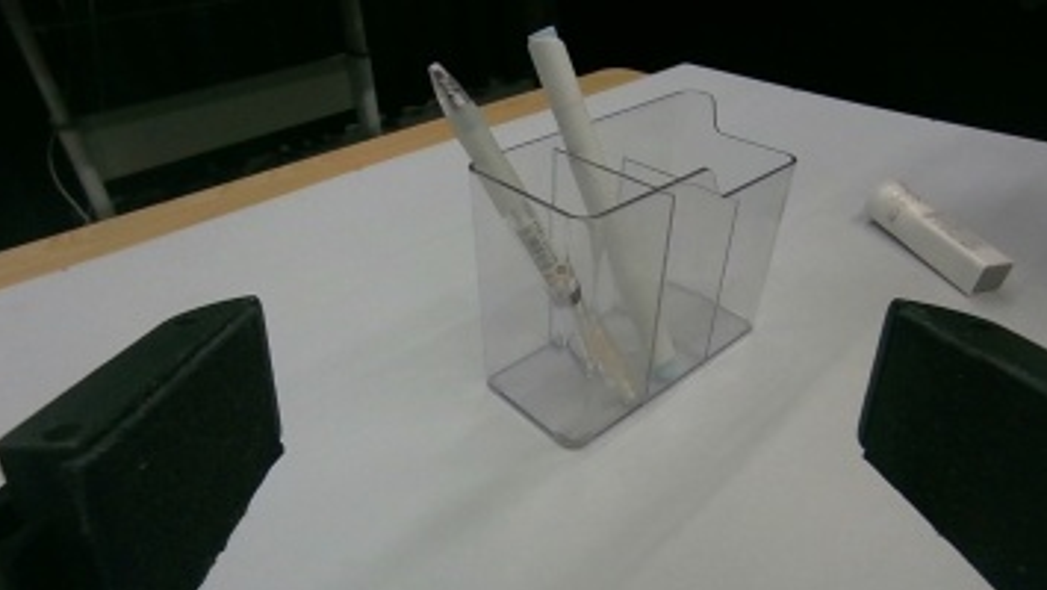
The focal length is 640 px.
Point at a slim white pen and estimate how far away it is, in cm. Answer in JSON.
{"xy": [629, 252], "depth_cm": 20.8}
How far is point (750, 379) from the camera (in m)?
0.28
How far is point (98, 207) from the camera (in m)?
1.50
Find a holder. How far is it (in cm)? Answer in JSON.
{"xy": [668, 255], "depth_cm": 22.5}
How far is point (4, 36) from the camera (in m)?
1.31
